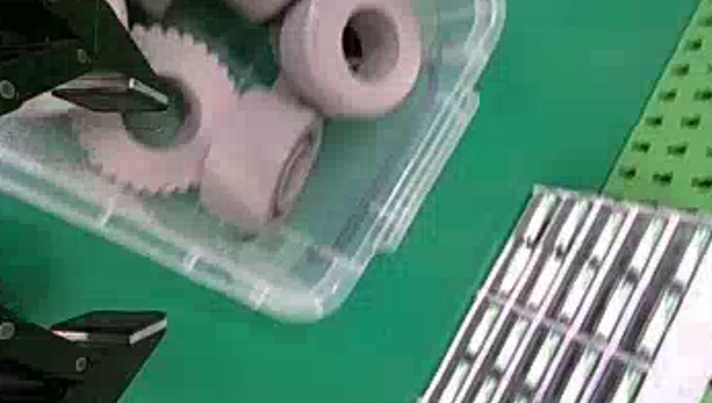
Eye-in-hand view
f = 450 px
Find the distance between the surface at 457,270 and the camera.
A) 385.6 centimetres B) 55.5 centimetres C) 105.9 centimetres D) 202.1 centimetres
B) 55.5 centimetres

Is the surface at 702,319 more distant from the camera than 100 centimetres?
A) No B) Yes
A) No

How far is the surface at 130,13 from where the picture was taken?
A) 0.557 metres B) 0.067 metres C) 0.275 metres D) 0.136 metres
C) 0.275 metres

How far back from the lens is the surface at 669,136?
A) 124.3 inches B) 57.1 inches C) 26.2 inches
C) 26.2 inches

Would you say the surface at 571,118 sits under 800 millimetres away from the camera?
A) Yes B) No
A) Yes

